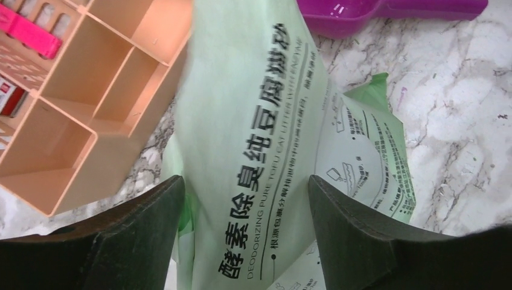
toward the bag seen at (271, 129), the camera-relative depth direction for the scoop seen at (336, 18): closer
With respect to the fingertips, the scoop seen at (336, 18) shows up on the right side of the frame.
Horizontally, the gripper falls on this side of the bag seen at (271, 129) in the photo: left
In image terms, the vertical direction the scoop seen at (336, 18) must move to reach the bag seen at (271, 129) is down.
